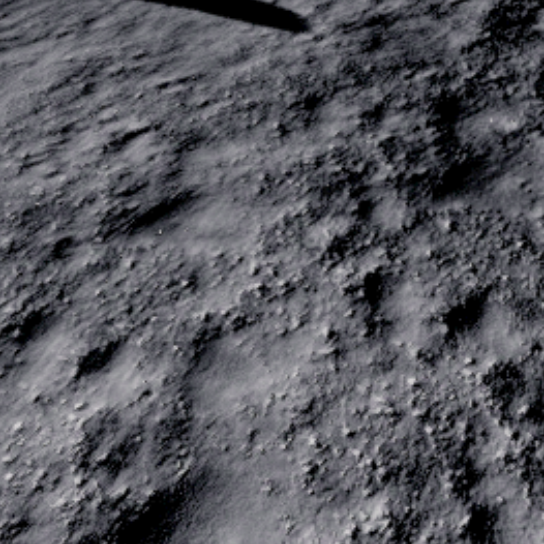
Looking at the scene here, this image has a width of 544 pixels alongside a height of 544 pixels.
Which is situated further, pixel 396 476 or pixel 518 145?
pixel 518 145

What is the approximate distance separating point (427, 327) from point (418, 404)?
97cm

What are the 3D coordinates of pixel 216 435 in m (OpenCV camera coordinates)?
(-0.59, 1.58, 6.88)

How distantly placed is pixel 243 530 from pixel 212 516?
1.01 feet

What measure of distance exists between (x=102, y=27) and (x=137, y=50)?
145cm

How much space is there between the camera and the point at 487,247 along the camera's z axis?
27.7 feet

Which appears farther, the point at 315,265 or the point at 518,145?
the point at 518,145

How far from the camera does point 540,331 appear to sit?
7566 mm

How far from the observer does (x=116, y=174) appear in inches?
385

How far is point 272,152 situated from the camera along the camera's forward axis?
9.99m

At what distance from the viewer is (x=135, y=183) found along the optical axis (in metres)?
9.62

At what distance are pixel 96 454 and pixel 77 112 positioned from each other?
21.1 feet

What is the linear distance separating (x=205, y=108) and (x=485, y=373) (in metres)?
6.18

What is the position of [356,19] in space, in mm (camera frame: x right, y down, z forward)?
(1665, -5058, 12822)

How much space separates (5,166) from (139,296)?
378 cm

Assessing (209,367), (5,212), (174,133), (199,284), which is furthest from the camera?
(174,133)

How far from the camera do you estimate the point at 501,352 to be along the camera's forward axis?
7.41m

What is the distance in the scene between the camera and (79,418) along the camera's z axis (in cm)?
705

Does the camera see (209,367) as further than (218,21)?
No

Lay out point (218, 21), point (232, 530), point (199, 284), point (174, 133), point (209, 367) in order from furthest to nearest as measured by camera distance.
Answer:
1. point (218, 21)
2. point (174, 133)
3. point (199, 284)
4. point (209, 367)
5. point (232, 530)

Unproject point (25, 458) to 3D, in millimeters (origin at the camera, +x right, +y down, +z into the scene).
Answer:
(-2501, 1831, 6772)

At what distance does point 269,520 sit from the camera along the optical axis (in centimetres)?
630

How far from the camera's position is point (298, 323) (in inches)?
306
